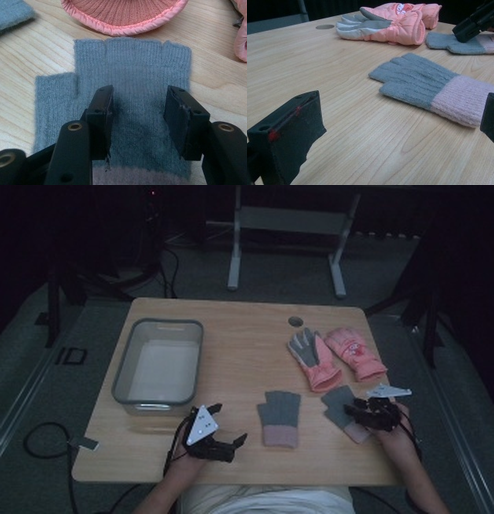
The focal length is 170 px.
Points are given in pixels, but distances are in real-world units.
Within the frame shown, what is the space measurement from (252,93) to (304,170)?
0.149 meters

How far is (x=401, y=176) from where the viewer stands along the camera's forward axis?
0.421 ft

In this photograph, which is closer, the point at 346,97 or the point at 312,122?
the point at 312,122

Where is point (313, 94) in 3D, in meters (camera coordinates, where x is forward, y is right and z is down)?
(0.091, -0.029, 0.001)

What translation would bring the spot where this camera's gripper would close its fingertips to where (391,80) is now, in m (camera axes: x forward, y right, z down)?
(0.111, 0.009, -0.024)

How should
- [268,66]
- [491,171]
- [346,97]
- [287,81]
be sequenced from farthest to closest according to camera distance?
[268,66], [287,81], [346,97], [491,171]

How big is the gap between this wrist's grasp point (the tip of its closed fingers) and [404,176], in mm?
60

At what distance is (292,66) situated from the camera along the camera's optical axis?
0.286 metres

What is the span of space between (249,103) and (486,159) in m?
0.260

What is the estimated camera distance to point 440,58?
0.289 metres

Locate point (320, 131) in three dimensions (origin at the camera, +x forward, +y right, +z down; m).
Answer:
(0.096, -0.027, 0.022)

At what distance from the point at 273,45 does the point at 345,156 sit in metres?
0.323

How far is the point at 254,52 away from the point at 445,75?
0.349m

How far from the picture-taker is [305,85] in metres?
0.239

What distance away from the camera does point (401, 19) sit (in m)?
0.330

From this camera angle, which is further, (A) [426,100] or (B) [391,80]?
(B) [391,80]

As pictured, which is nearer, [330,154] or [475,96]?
[330,154]

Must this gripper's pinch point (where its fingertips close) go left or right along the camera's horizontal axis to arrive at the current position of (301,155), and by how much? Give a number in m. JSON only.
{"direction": "left", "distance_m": 0.051}

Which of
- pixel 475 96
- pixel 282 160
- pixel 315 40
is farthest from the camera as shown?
pixel 315 40

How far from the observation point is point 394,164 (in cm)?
13.7

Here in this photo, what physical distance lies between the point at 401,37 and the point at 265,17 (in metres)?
1.701

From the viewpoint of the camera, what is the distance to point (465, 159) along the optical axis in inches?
5.29

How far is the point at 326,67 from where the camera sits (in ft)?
0.917

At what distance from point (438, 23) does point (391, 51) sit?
0.249 metres

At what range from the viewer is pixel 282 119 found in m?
0.069

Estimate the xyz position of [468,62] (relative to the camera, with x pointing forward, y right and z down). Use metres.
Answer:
(0.272, 0.169, -0.051)

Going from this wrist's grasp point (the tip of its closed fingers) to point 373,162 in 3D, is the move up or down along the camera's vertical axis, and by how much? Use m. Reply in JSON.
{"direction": "down", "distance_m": 0.051}
